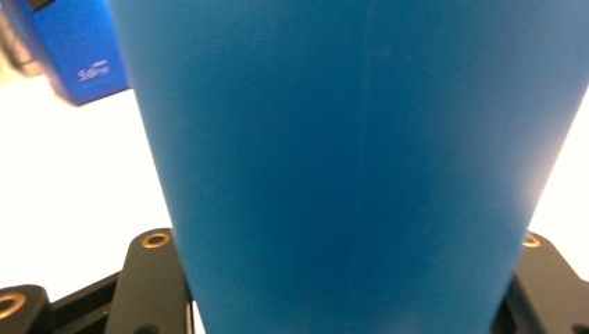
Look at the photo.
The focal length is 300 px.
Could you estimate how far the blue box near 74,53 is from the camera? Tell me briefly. The blue box near 74,53 lies at roughly 33.8 cm from the camera.
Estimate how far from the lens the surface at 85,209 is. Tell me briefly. The z-distance from the camera to the surface at 85,209 is 19.9 cm.
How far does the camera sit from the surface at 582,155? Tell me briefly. In camera coordinates, the surface at 582,155 has a depth of 19.7 cm.
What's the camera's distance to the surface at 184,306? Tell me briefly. The estimated depth of the surface at 184,306 from the camera is 6.4 cm.
